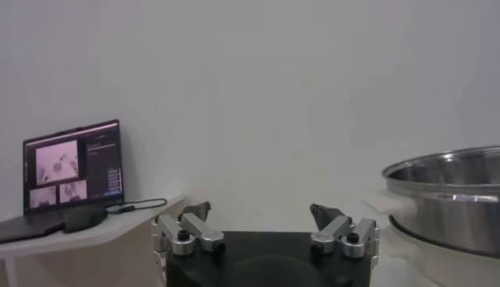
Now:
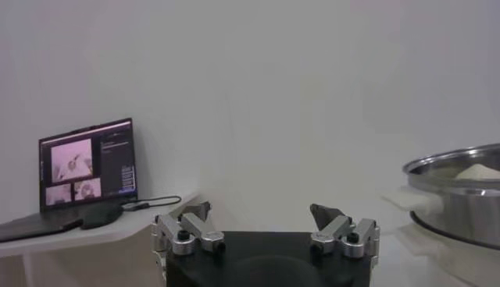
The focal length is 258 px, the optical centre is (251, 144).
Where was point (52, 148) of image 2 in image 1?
[37, 150]
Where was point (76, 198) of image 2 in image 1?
[62, 200]
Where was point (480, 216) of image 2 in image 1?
[449, 220]
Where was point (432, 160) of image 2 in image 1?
[410, 164]
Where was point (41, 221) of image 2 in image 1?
[24, 225]
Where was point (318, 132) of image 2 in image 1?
[304, 135]
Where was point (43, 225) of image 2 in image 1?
[26, 229]
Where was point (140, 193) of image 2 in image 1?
[126, 196]
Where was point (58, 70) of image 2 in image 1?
[44, 70]
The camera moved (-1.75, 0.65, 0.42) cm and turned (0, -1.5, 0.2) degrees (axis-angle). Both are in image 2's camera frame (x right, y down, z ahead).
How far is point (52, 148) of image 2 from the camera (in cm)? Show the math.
Same point in image 1: (37, 150)
Lens distortion: small
Without the rotation = (37, 150) rotated by (0, 1.5, -0.2) degrees = (48, 151)
Disparity in x = 48 - 52 = -4 px, too small to triangulate
Depth ≈ 84.6 cm
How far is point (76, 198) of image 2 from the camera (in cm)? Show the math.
Same point in image 1: (62, 200)
Lens distortion: small
Without the rotation = (62, 200) rotated by (0, 1.5, -0.2) degrees = (72, 200)
Disparity in x = 72 - 76 = -4 px, too small to triangulate
Depth ≈ 79.9 cm
